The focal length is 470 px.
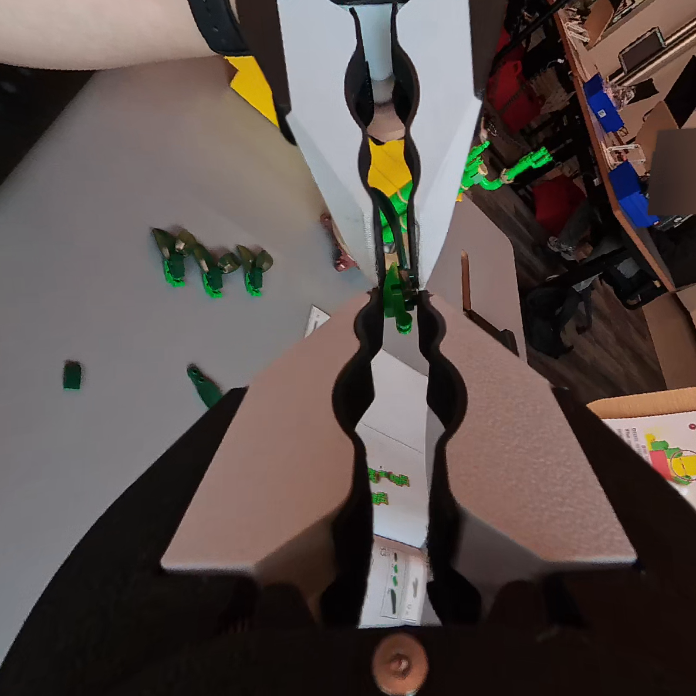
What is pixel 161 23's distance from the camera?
276 millimetres

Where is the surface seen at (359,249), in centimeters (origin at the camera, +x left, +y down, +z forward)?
(-0.5, -3.3, 15.5)

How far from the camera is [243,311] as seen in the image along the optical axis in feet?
1.403

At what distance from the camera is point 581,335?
10.382 ft

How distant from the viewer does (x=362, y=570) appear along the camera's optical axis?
385 mm

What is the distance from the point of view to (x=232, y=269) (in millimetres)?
423

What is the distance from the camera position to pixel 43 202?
0.352 m

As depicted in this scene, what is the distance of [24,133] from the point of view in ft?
1.128

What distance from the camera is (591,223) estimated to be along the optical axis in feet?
8.638

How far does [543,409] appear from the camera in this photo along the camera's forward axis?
8.5cm
